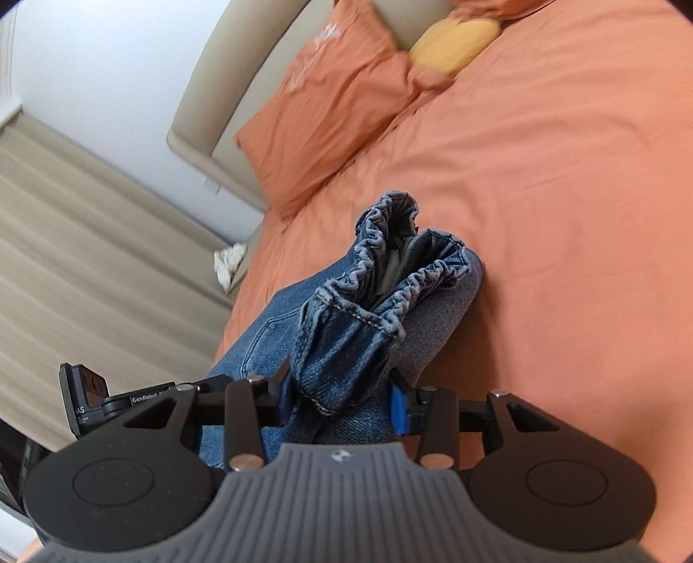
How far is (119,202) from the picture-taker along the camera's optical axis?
135.3 centimetres

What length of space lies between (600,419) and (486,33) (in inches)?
27.43

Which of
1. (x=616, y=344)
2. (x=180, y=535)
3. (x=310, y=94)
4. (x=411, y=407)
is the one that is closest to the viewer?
(x=180, y=535)

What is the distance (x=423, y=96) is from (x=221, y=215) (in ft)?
4.410

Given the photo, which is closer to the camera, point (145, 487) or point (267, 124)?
point (145, 487)

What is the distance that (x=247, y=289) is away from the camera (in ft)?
3.383

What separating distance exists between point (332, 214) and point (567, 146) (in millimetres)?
521

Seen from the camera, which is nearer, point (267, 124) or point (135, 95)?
point (267, 124)

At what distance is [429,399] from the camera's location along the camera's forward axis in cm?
9.1

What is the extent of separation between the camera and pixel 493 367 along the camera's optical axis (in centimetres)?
23.0

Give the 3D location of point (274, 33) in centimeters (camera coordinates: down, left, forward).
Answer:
(-80.6, 21.4, 75.7)

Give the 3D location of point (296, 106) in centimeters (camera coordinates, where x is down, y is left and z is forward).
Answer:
(-48.9, 12.5, 74.9)

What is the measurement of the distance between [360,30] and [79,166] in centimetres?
162.1

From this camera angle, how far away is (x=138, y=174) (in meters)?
1.431

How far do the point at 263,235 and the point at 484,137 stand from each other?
3.239ft

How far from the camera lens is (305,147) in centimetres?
79.2

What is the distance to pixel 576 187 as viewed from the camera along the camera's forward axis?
0.729 ft

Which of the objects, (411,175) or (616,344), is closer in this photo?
(616,344)

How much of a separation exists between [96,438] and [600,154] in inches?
14.43

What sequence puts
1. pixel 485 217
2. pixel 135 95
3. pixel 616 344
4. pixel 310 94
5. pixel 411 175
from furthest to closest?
pixel 135 95
pixel 310 94
pixel 411 175
pixel 485 217
pixel 616 344

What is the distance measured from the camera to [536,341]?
0.209 metres

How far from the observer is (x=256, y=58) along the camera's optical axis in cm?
83.6

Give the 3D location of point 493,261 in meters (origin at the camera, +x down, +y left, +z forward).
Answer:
(-0.028, -0.141, 0.278)
